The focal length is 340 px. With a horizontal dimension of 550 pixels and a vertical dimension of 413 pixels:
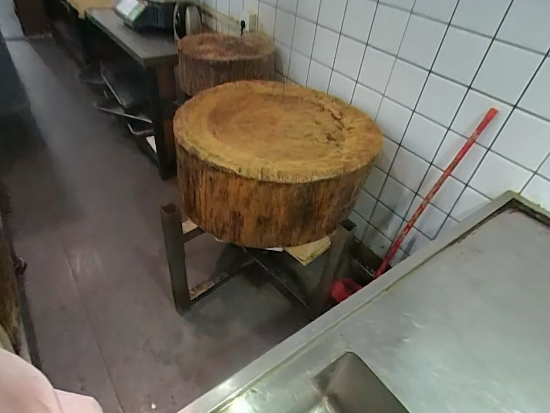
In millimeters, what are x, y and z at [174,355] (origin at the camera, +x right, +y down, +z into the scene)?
(-417, 619, 1406)

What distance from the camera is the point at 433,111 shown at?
4.083 ft

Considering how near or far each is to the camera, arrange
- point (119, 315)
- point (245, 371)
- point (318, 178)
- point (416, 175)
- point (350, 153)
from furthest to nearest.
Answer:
point (119, 315), point (416, 175), point (350, 153), point (318, 178), point (245, 371)

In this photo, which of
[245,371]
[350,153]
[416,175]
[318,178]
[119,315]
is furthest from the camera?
[119,315]

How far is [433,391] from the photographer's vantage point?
0.632m

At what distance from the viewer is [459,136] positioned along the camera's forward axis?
3.948ft

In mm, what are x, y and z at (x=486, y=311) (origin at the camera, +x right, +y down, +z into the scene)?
(489, 243, 778)

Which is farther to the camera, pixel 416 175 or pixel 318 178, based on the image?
pixel 416 175

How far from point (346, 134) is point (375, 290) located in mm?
711

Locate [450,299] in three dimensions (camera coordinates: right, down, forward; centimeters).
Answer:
(41.6, 22.1, 79.9)

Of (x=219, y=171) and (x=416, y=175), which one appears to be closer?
(x=219, y=171)

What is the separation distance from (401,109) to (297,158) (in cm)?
52.4

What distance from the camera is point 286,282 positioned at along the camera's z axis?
5.519 feet

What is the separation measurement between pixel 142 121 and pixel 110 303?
143.6 cm

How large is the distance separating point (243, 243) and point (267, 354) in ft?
1.956

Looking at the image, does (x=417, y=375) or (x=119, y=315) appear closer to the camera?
(x=417, y=375)

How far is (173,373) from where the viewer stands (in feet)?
4.520

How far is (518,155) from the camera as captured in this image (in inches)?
44.64

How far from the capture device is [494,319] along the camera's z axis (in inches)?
30.13

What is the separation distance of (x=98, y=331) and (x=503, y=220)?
169.2cm

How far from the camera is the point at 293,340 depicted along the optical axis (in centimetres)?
65.8

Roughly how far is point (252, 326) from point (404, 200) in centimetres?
93.2

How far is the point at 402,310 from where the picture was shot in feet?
2.481
